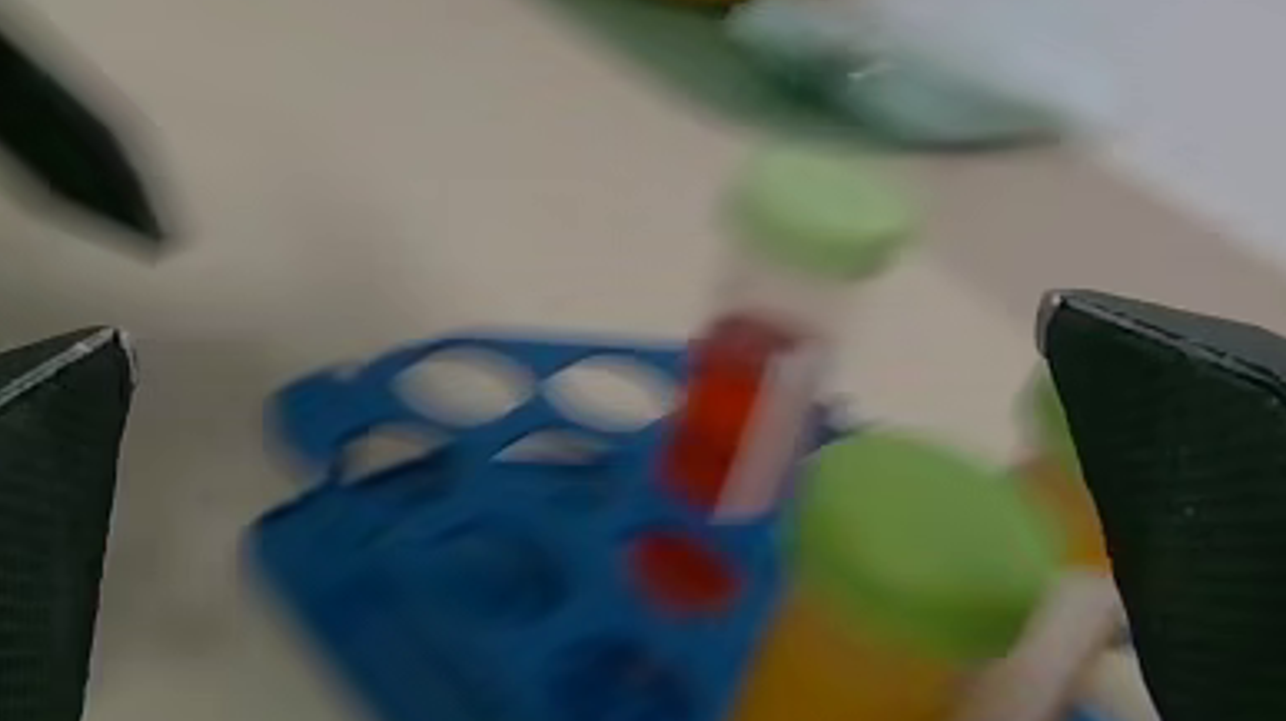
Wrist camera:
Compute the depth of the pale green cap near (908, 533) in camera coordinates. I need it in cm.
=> The pale green cap near (908, 533) sits about 16.5 cm away.
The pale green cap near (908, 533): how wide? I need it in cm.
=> Probably around 3.1 cm.
